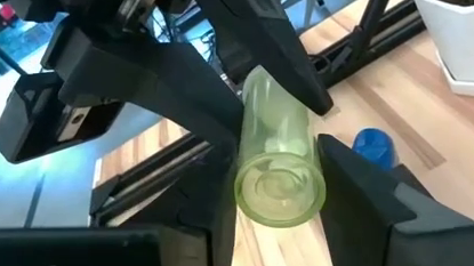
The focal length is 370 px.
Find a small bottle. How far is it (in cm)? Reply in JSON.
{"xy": [278, 183], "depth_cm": 9.1}
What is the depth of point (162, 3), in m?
0.150
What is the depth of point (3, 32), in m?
3.897
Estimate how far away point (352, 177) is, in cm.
7.7
